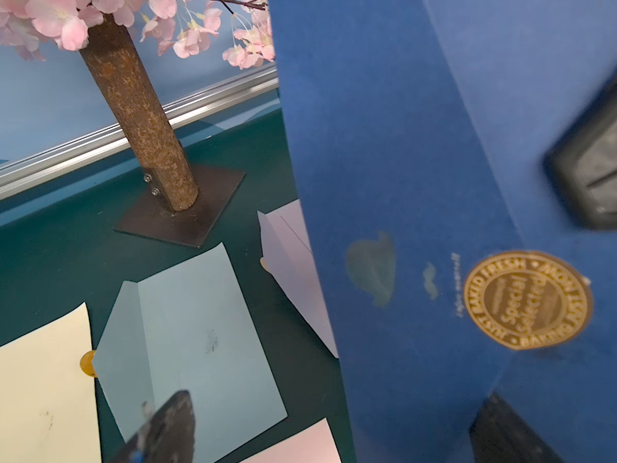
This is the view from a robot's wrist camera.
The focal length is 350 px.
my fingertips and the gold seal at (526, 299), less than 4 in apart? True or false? true
